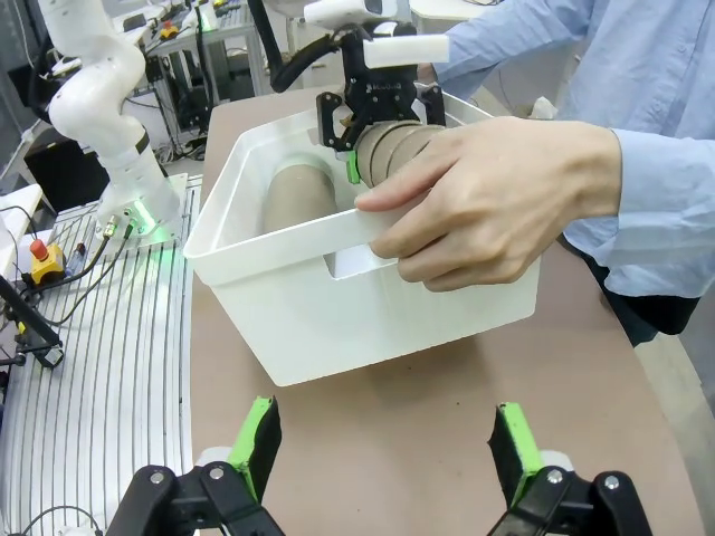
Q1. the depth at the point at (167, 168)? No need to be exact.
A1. approximately 228 cm

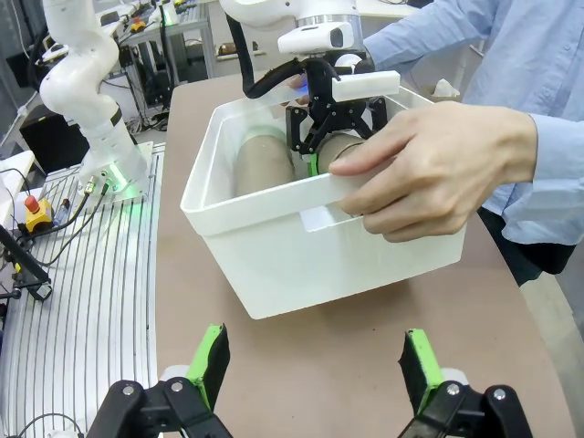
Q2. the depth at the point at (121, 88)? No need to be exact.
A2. approximately 218 cm

